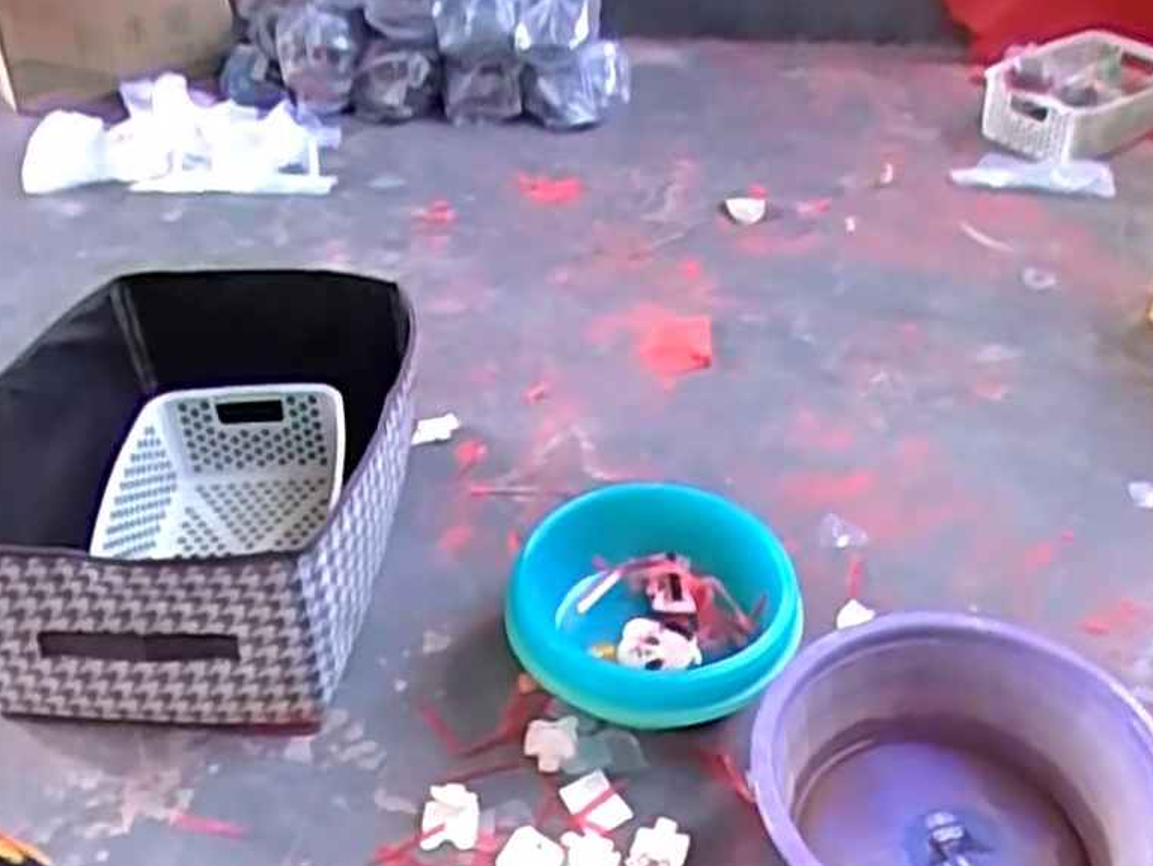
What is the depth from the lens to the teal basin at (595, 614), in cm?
99.8
